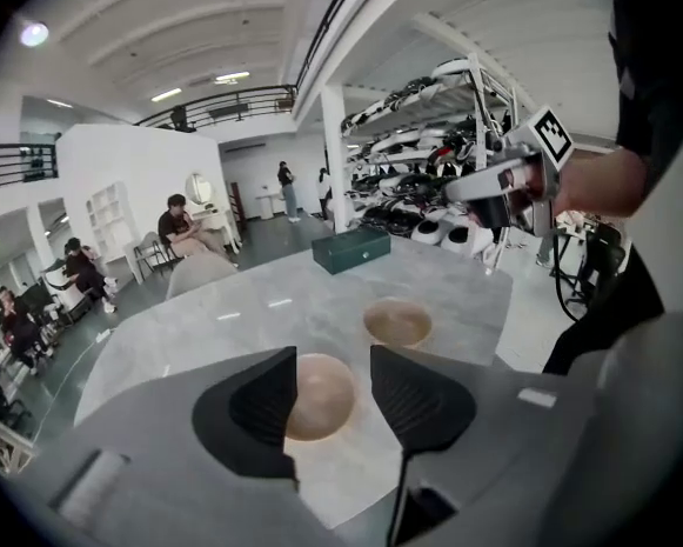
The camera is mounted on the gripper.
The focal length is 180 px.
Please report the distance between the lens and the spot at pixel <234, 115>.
3301 millimetres
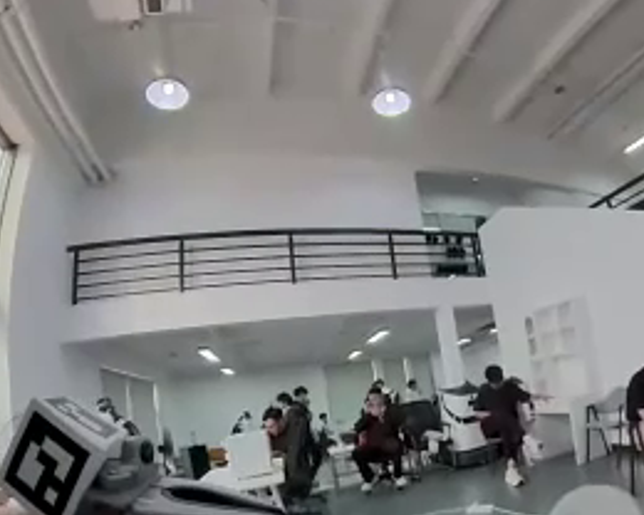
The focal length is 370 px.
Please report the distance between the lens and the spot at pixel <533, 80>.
6034 millimetres
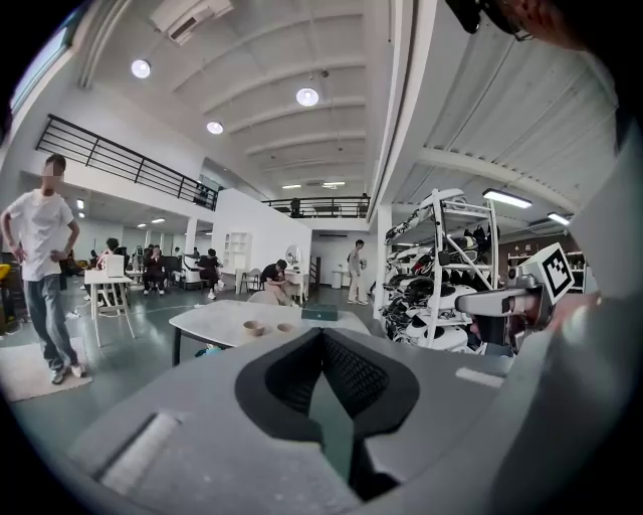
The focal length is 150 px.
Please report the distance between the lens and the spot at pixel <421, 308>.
1230 millimetres
